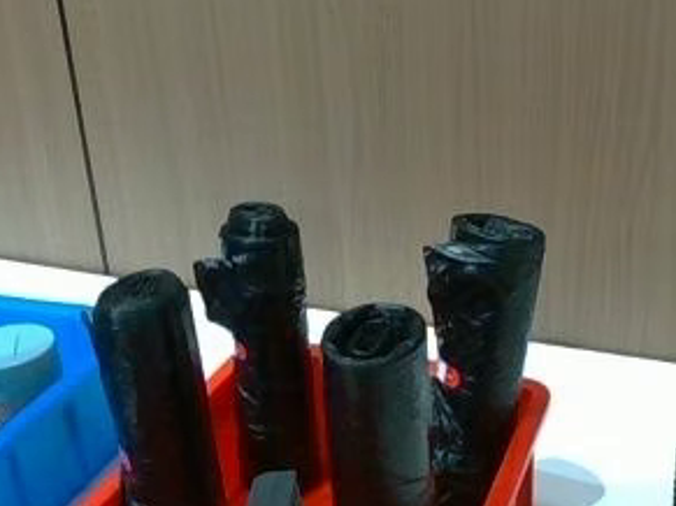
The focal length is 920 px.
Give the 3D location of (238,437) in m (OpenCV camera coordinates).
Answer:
(-0.052, 0.098, 0.509)

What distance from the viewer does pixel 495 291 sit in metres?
0.417

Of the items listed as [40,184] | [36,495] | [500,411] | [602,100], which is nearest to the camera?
[500,411]

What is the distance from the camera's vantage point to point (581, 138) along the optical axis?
22.68 inches

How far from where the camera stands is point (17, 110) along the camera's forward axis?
0.766 meters

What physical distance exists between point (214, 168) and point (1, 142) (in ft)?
0.653

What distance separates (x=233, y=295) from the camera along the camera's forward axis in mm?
463

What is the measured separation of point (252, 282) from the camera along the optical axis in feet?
1.511

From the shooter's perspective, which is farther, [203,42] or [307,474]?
[203,42]

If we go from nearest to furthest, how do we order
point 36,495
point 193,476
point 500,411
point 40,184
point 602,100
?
point 193,476, point 500,411, point 36,495, point 602,100, point 40,184

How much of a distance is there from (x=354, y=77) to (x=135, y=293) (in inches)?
11.61

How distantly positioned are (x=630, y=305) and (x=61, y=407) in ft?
1.184

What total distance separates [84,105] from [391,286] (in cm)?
27.7

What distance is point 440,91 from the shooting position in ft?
1.988

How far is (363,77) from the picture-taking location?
2.053 feet

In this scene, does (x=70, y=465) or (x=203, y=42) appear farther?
(x=203, y=42)

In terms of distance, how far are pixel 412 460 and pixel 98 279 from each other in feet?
1.620

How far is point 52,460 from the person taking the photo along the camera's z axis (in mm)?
503

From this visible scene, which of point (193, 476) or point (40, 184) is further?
point (40, 184)

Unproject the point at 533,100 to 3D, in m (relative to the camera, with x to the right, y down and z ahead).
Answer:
(0.127, -0.099, 0.580)

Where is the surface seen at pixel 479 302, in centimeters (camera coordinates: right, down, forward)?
(6.6, 2.3, 42.1)

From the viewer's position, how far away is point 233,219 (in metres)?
0.474

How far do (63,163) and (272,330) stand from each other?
14.47 inches
